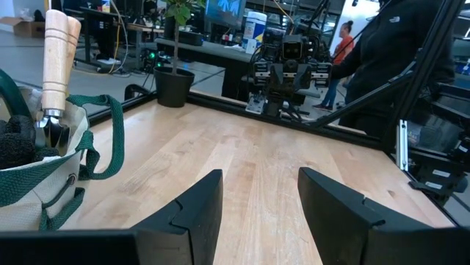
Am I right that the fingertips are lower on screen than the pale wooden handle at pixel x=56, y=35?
yes
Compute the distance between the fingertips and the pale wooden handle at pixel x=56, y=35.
9.1 in
